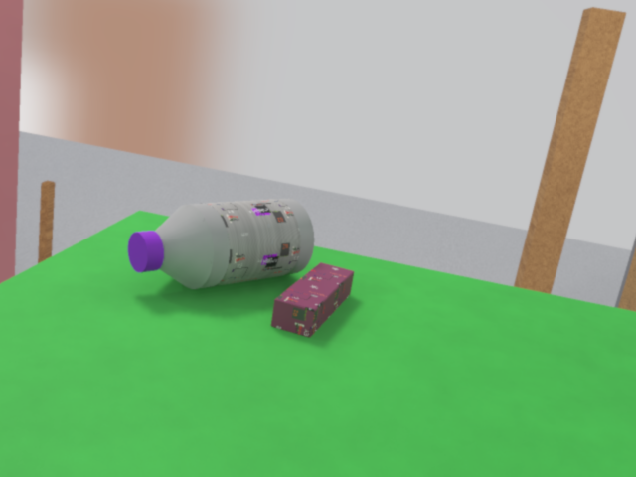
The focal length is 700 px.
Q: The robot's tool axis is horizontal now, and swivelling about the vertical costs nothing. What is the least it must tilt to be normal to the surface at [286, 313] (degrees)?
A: 0
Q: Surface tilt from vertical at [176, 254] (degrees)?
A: 5
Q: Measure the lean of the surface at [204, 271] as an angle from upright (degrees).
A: 16
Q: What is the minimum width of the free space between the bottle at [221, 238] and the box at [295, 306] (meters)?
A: 0.008
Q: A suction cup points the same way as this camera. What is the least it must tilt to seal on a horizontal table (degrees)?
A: 73
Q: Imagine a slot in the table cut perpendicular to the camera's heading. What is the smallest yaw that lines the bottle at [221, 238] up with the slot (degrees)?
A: 41
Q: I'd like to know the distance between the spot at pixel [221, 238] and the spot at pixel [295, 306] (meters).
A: 0.079
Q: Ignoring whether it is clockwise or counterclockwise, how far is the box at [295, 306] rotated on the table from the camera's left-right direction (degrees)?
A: 71
